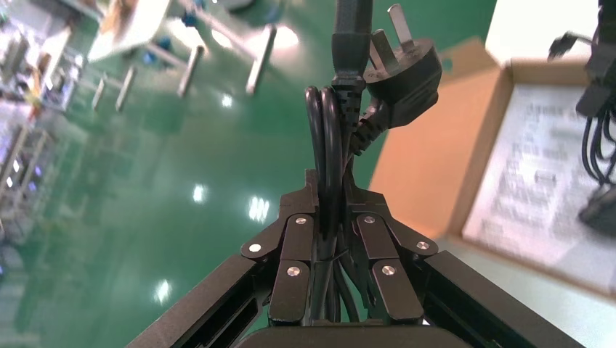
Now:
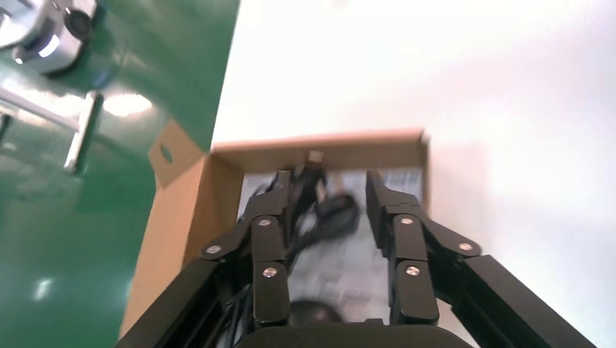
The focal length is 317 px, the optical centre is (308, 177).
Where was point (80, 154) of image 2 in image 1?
[257, 81]
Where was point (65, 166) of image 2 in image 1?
[247, 91]
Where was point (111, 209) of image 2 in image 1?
[281, 129]
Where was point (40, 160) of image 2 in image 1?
[227, 84]
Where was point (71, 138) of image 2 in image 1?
[251, 66]
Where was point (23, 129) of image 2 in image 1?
[213, 57]
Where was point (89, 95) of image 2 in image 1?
[267, 27]
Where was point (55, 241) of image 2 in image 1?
[238, 149]
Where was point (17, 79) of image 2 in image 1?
[208, 15]
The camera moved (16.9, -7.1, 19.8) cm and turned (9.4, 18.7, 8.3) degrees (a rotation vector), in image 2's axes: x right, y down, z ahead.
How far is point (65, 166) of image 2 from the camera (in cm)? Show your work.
Same point in image 1: (247, 91)
Lens distortion: small
Corrected for the turn = (247, 91) rotated by (-9.4, -18.7, -8.3) degrees = (122, 156)
Shift in x = 122 - 65 = 57 px
Pixels from centre = 122 - 308 = -186 px
Depth = (focal length * move right - pixels from centre * move ahead) / shift = (317 * 16.9 - (-186) * 19.8) / 57 = (5357.3 - (-3682.8)) / 57 = 9040.1 / 57 = 158.6 cm
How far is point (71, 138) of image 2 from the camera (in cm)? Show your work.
Same point in image 1: (251, 66)
Lens distortion: small
Corrected for the turn = (251, 66) rotated by (-9.4, -18.7, -8.3) degrees = (125, 130)
Shift in x = 125 - 71 = 54 px
Pixels from centre = 125 - 308 = -183 px
Depth = (focal length * move right - pixels from centre * move ahead) / shift = (317 * 16.9 - (-183) * 19.8) / 54 = (5357.3 - (-3623.4)) / 54 = 8980.7 / 54 = 166.3 cm
